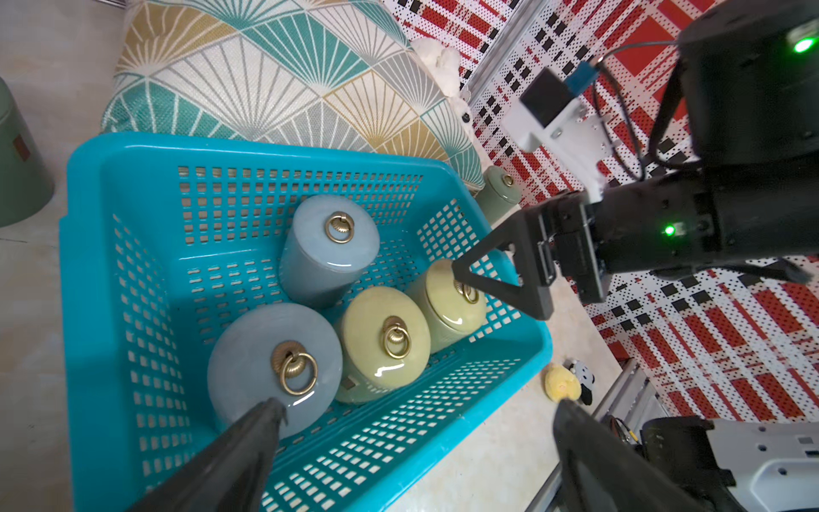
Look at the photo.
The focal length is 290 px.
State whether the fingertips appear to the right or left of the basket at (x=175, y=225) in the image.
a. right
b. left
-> a. right
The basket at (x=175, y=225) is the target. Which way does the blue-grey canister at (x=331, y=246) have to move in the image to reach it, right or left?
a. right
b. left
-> b. left
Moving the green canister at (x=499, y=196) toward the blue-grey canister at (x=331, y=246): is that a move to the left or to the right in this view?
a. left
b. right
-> a. left
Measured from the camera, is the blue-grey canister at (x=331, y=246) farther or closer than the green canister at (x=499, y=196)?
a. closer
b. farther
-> a. closer
